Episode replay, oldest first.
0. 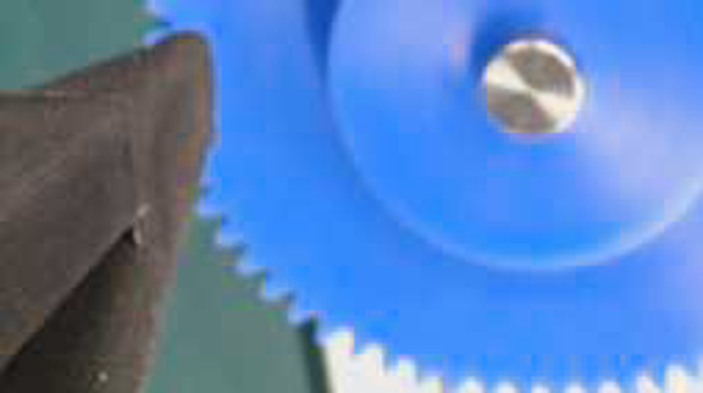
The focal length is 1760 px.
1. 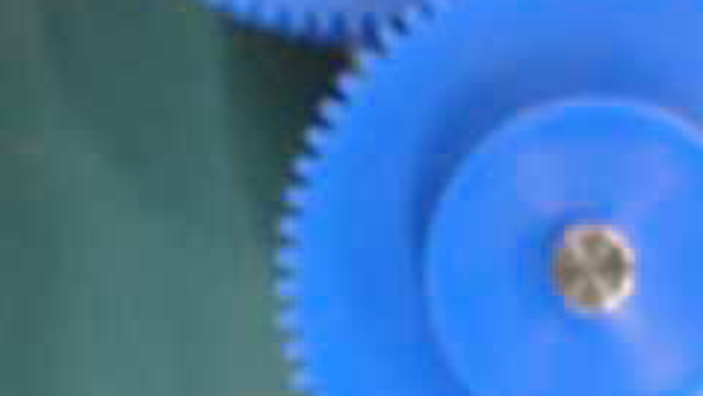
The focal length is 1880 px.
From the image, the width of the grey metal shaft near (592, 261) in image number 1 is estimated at 1.2 centimetres.
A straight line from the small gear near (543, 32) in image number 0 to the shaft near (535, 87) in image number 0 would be 0.7 centimetres long.
